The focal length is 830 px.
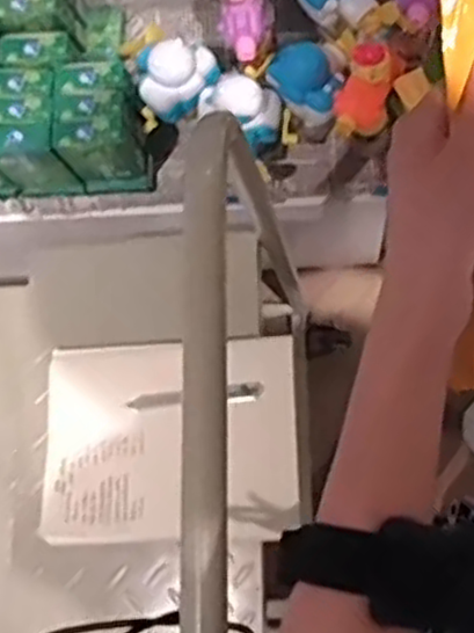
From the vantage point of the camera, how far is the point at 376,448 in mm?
321

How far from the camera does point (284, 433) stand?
0.815 m

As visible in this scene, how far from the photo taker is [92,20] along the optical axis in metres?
0.954

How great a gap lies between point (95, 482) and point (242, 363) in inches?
7.46

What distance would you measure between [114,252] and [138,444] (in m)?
0.229

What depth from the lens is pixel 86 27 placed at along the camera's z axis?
0.944 m

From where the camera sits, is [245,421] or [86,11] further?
[86,11]

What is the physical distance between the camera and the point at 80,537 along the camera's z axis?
33.31 inches

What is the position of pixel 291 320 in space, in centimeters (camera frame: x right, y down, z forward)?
(9.0, 0.5, 135.9)

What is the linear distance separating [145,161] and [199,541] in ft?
1.967

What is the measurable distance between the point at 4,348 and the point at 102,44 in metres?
0.438

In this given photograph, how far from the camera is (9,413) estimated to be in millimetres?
1153

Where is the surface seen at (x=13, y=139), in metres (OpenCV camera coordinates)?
(-0.235, -0.187, 0.878)

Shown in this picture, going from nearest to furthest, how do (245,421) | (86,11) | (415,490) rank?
1. (415,490)
2. (245,421)
3. (86,11)

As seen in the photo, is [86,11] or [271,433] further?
[86,11]

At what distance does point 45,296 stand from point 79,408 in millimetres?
174

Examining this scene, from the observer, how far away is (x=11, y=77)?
888mm

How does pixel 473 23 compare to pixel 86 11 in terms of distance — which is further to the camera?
pixel 86 11

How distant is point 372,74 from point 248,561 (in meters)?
0.492

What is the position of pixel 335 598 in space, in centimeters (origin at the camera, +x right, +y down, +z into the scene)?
(3.6, 9.9, 30.6)

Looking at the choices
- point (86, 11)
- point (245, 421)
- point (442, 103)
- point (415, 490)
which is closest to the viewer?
point (415, 490)

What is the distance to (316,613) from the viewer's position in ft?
1.003

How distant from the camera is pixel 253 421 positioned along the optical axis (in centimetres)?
80.8
